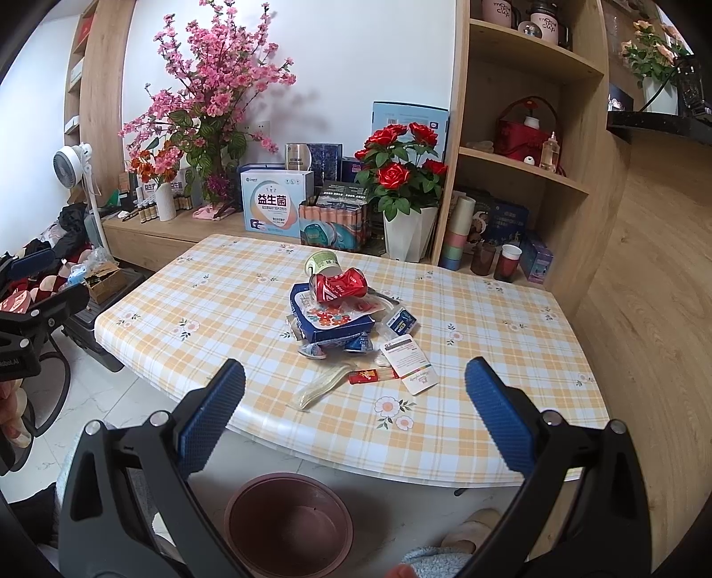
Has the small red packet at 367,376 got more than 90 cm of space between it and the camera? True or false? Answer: false
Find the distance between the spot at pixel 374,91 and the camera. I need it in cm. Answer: approx. 86.6 cm
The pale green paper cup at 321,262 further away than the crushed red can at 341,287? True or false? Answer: true
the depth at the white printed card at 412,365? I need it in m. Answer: approx. 0.447 m
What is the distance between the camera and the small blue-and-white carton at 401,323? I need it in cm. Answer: approx. 51.8 cm
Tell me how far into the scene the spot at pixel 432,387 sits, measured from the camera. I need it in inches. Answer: approx. 16.9 in
